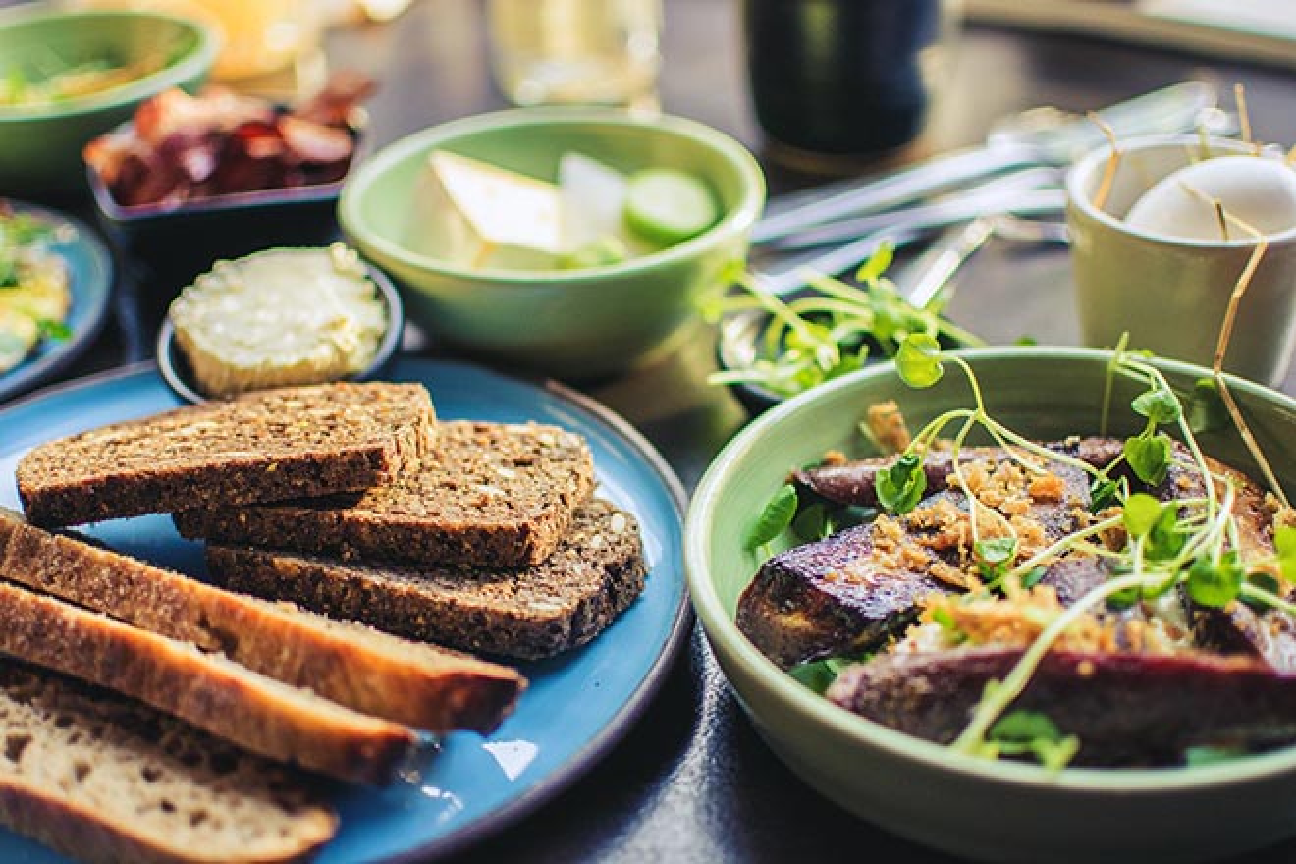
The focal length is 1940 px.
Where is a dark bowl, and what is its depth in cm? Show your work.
Location: (224, 220)
Endpoints: (114, 238), (336, 201)
Size in the image = sqrt((336 - 114)**2 + (238 - 201)**2) = 225 px
Physical size ~ 7.4 cm
Distance from the camera = focal length * physical size / size in the image = 1940 * 7.4 / 225 = 63.8 cm
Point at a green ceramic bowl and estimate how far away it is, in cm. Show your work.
Location: (558, 297)
Endpoints: (358, 246), (747, 234)
Size in the image = sqrt((747 - 358)**2 + (246 - 234)**2) = 389 px
Physical size ~ 12.1 cm
Distance from the camera = focal length * physical size / size in the image = 1940 * 12.1 / 389 = 60.3 cm
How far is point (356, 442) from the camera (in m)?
0.516
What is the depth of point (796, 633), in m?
0.459
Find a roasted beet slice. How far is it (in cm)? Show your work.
Location: (933, 466)
Endpoints: (800, 486), (1118, 446)
Size in the image = sqrt((1118 - 800)**2 + (486 - 446)**2) = 321 px
Physical size ~ 8.4 cm
Distance from the camera = focal length * physical size / size in the image = 1940 * 8.4 / 321 = 50.8 cm
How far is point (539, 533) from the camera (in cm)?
49.9
